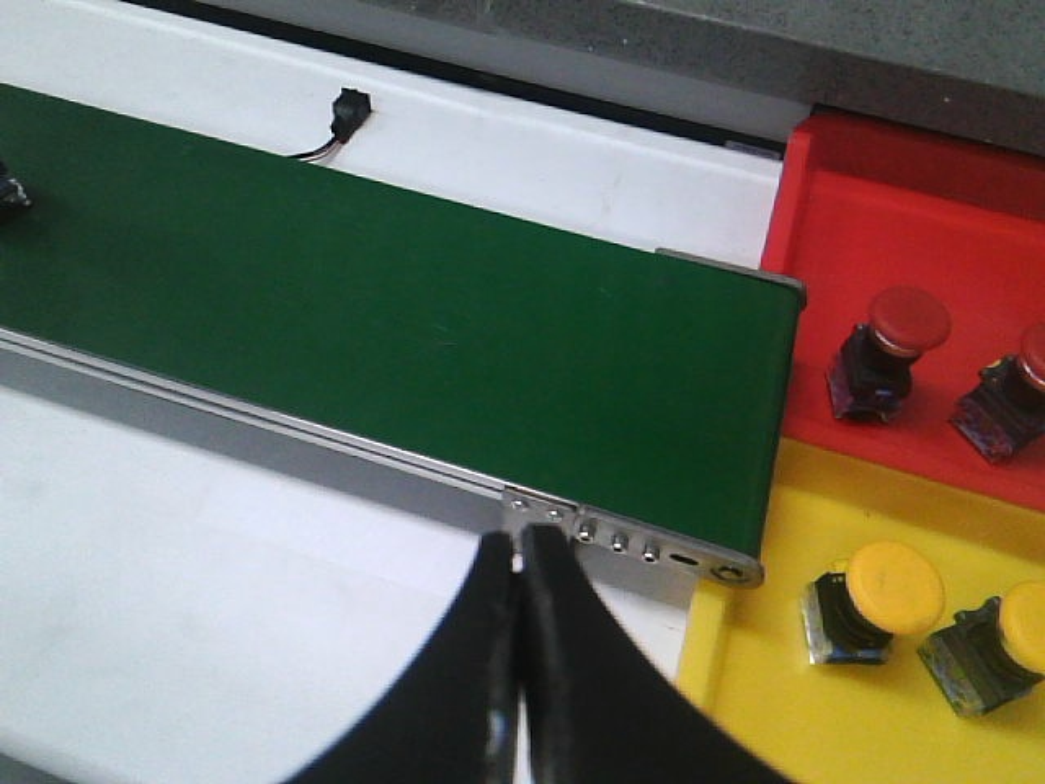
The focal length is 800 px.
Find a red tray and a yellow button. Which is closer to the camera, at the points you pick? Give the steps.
Red tray: at (884, 204), depth ≈ 52.7 cm
Yellow button: at (893, 587), depth ≈ 31.5 cm
Depths: 31.5 < 52.7
Closer: yellow button
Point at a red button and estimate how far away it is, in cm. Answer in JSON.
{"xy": [908, 317], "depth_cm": 38.2}
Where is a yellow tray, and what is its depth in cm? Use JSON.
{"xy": [851, 726], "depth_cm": 35.4}
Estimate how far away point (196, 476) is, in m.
0.419
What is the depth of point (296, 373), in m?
0.372
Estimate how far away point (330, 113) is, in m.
0.574
